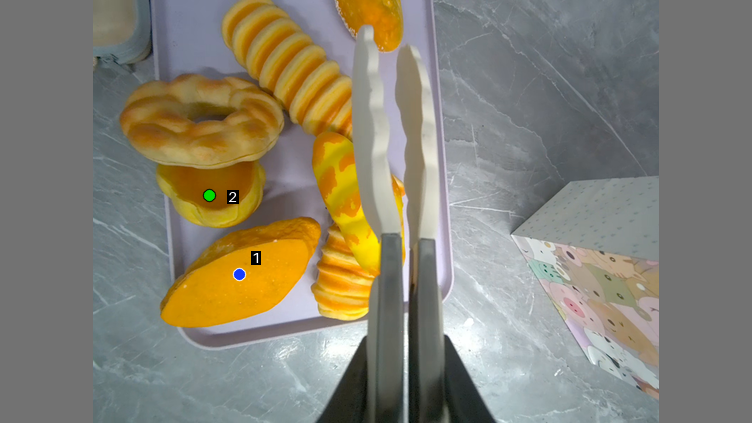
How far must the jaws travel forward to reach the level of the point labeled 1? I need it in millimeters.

86mm

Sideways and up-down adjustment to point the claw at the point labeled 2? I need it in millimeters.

144mm left, 21mm up

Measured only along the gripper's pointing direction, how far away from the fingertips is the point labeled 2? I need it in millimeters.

103mm

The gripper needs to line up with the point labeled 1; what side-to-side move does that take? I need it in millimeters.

129mm left

